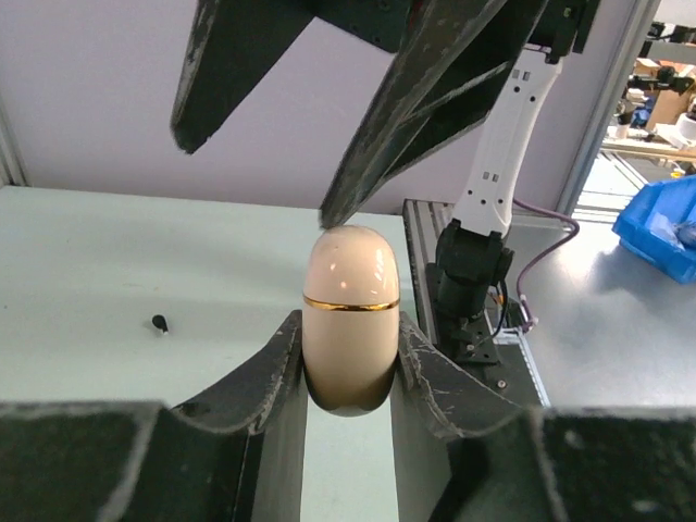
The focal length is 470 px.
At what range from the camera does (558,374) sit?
1.846 ft

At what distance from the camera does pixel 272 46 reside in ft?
0.53

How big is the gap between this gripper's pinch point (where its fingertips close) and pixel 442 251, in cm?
42.9

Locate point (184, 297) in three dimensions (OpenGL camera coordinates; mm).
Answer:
(-218, -48, -629)

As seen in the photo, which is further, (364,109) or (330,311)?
(364,109)

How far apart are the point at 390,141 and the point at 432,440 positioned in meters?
0.09

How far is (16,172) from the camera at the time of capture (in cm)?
86.1

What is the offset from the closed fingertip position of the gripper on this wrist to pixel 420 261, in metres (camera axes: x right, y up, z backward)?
(0.112, 0.018, -0.582)

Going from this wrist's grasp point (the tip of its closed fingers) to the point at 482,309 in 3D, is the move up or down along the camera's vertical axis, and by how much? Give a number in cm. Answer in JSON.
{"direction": "down", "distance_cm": 4.5}

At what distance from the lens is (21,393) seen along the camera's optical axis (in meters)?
0.49

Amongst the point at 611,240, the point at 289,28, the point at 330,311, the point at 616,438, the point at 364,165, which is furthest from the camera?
the point at 611,240

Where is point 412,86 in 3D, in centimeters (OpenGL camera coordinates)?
(1.7, 4.5, -12.1)

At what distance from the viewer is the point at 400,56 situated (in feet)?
0.40

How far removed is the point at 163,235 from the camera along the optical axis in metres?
0.74

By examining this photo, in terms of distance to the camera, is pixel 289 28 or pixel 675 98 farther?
pixel 675 98

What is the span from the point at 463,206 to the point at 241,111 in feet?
1.51

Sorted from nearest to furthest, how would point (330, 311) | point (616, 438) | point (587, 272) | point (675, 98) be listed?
point (616, 438) → point (330, 311) → point (587, 272) → point (675, 98)

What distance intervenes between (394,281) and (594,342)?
608mm

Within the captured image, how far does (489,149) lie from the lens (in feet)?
1.59

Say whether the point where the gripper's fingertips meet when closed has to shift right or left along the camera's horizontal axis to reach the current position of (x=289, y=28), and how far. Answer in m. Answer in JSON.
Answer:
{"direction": "left", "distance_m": 0.023}

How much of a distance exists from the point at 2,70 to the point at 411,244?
0.73 m

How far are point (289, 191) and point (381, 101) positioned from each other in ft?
2.56

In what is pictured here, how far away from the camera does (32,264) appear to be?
658 millimetres

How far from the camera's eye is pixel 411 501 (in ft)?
0.29

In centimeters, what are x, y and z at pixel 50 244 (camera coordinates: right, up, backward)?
(-44.2, 2.5, -70.2)

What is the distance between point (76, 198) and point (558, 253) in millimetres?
831
